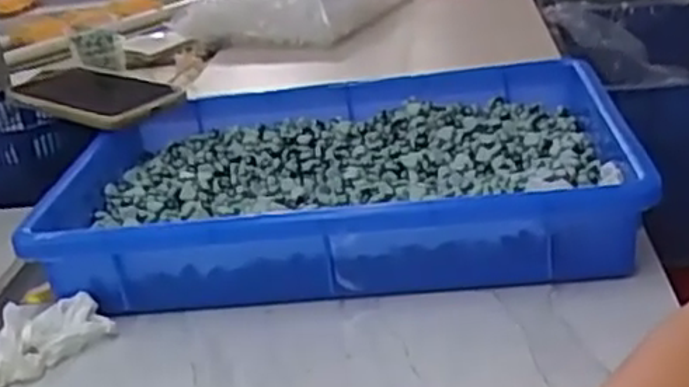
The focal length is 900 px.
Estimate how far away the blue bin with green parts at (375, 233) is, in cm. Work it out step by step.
Edge pixels: (12, 237), (662, 189)
Actual span ~ 45.2 cm
Span in pixels = sqrt((662 - 12)**2 + (237 - 189)**2) = 652 px
Distance = focal length * actual span / span in pixels = 900 * 45.2 / 652 = 62.4 cm
